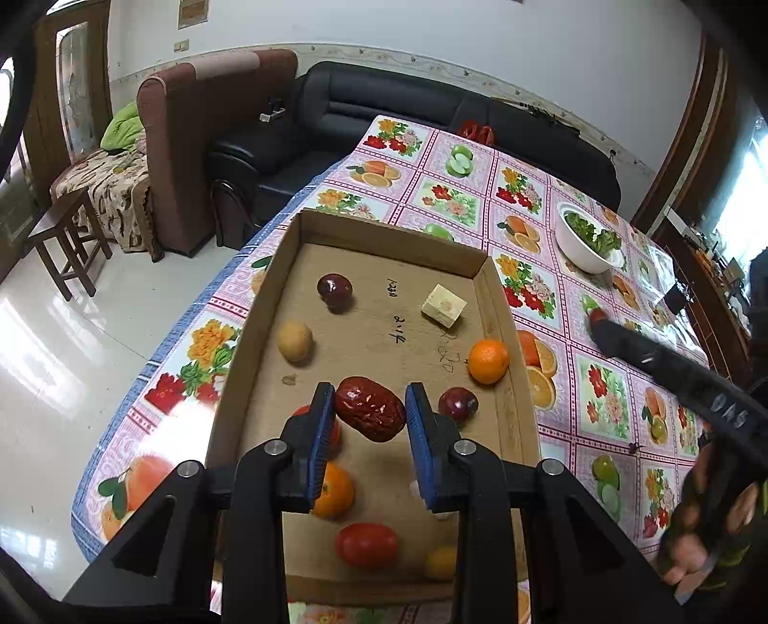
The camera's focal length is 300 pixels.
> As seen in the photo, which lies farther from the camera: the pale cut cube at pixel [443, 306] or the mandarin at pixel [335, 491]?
pale cut cube
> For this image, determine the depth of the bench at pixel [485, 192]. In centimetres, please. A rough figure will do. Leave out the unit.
45
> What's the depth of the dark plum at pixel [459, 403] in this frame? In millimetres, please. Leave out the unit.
194
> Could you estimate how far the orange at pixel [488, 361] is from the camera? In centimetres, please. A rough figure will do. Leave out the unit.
22
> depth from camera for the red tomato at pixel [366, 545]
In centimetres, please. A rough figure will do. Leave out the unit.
12
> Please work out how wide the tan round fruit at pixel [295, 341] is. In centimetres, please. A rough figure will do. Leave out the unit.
3
